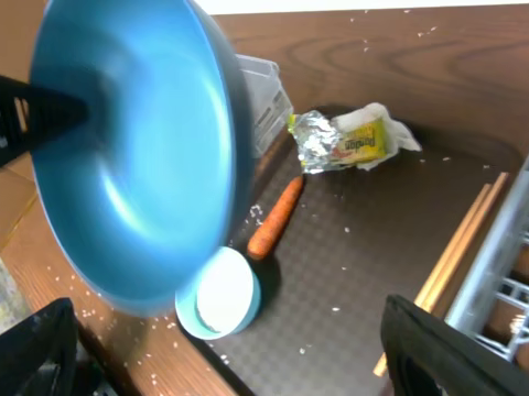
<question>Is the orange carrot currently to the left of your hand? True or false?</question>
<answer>False.</answer>
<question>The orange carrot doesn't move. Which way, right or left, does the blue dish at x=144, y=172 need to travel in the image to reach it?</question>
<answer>Right.</answer>
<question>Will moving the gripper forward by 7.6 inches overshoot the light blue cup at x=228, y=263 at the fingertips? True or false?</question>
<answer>False.</answer>
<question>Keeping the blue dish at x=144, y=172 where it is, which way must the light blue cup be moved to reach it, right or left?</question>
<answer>Left.</answer>
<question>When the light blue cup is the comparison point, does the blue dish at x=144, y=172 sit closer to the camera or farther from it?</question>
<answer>Closer.</answer>
